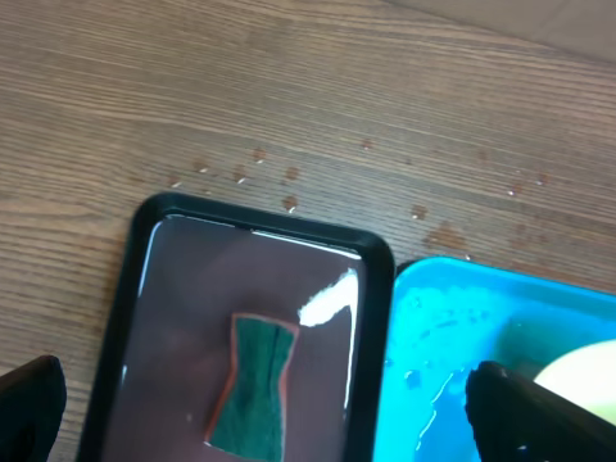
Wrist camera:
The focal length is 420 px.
Left or right: which way must the jaws travel to line up with the green sponge at column 247, row 427?
[A] right
[B] left
B
how far forward along the tool axis is the light blue plate at column 478, row 313 relative to the finger tips
[A] 12.4 cm
[B] 20.1 cm
B
What advance is still needed to bring the fingertips level with the green sponge at column 247, row 427?
[A] 25.7 cm
[B] 12.0 cm
B
What vertical correction in the tool frame aligns the tool tip with the green sponge at column 247, row 427?
[A] 16.6 cm down
[B] 16.6 cm up
A
